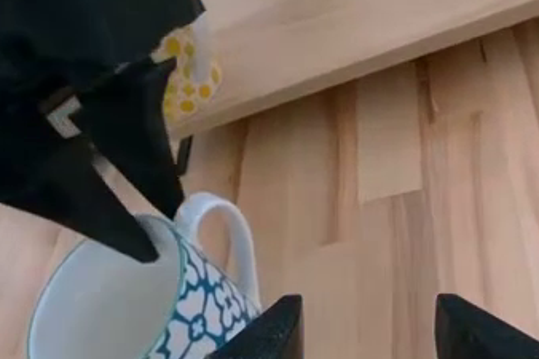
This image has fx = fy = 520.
Suppose I mirror this picture across its horizontal axis. Would the mug at pixel (133, 318) then appear on the left or right?
Answer:
left
Assuming x increases rightward, does the mug at pixel (133, 318) have a smaller x-coordinate than the image's centre pixel?
Answer:
yes
